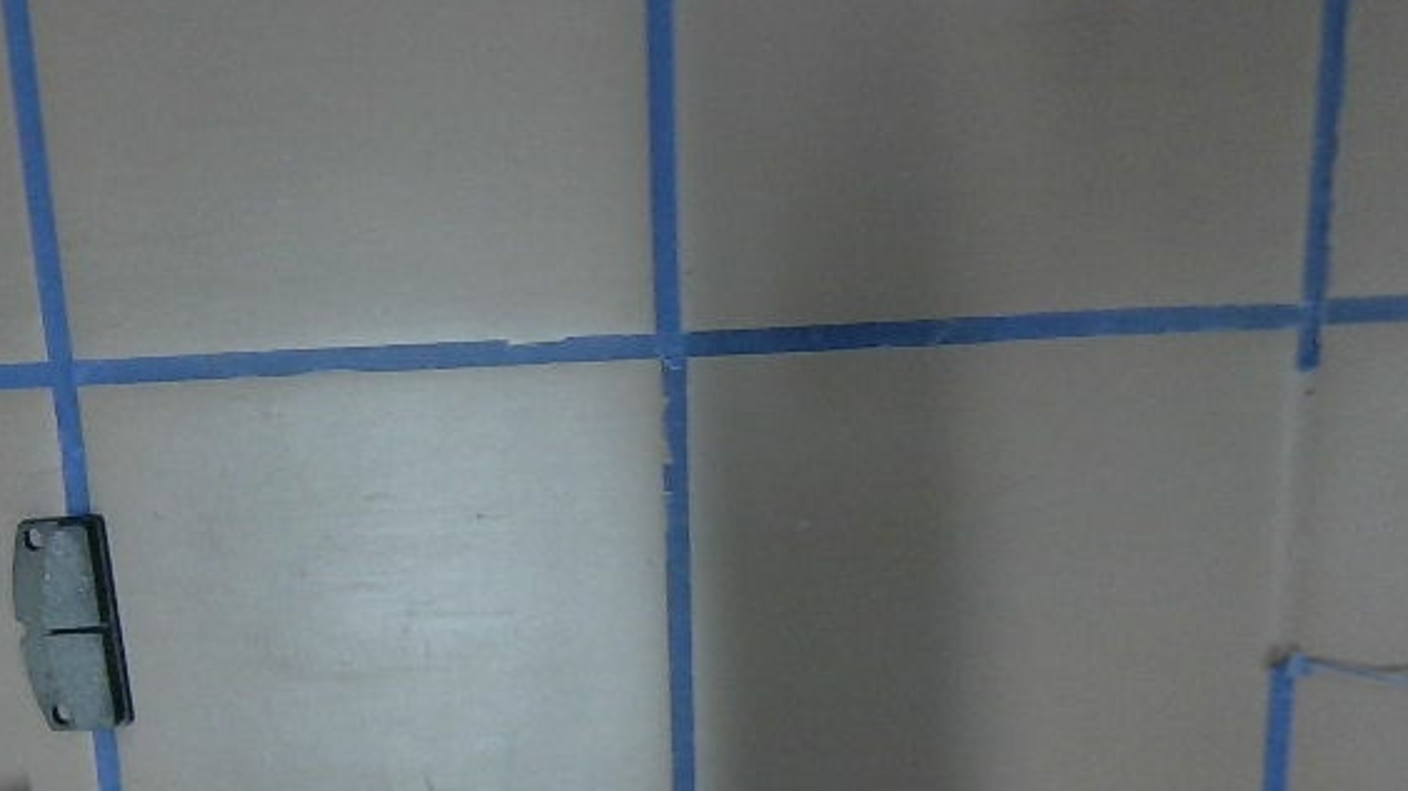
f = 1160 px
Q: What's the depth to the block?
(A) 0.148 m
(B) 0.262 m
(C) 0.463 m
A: (C)
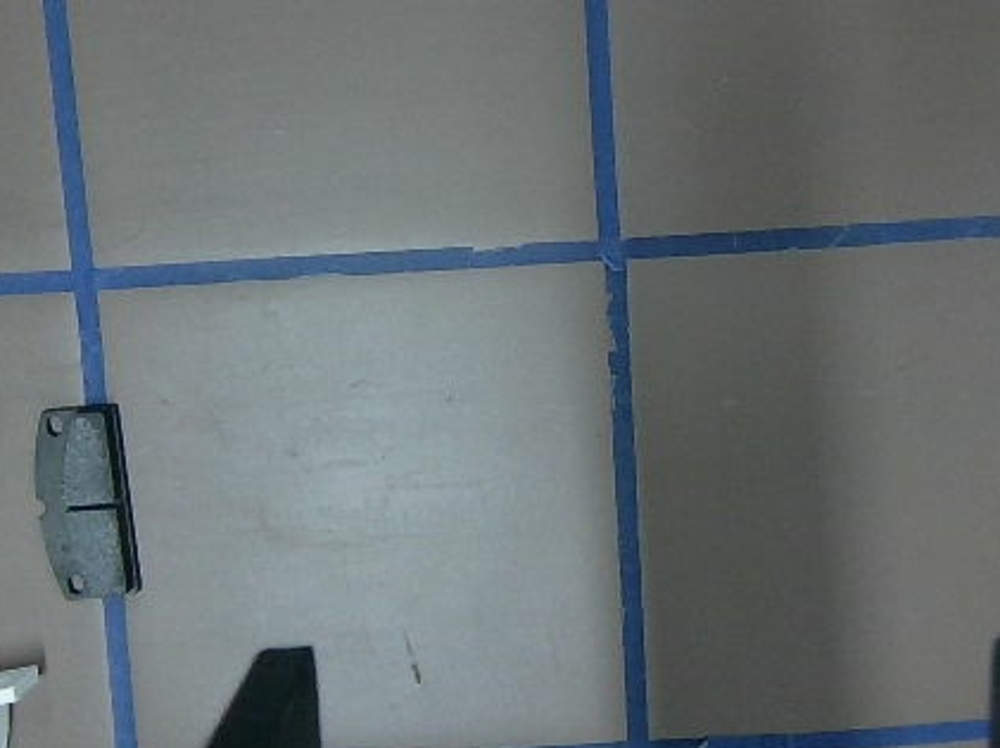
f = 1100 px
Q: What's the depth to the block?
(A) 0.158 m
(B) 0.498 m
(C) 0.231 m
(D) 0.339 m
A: (B)
